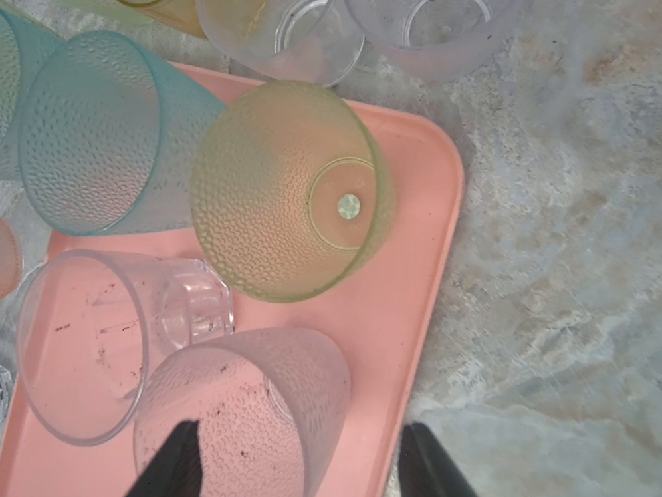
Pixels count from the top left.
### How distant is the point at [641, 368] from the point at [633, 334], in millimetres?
14 mm

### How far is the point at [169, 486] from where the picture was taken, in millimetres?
78 mm

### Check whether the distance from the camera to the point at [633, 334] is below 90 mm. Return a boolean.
false

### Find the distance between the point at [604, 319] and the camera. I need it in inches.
8.8 in

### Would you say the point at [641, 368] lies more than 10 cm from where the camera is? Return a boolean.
true

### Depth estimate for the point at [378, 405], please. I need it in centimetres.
25.5 cm

